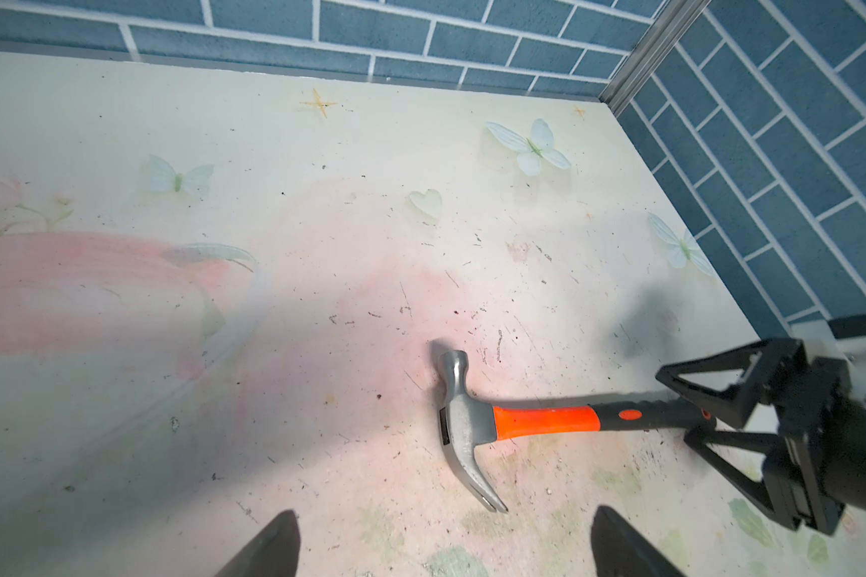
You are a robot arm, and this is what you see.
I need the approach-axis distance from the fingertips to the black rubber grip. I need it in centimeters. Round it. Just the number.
15
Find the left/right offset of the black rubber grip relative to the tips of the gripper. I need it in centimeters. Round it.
14 to the right
